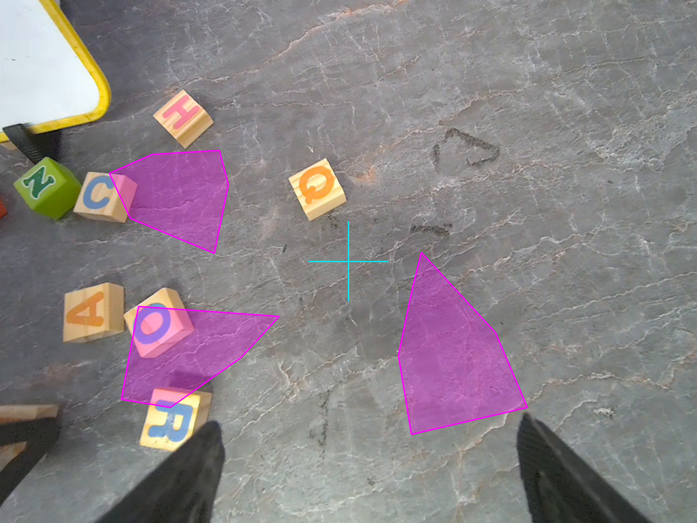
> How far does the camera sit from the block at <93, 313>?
Around 215 millimeters.
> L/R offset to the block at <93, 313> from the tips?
179 millimeters left.
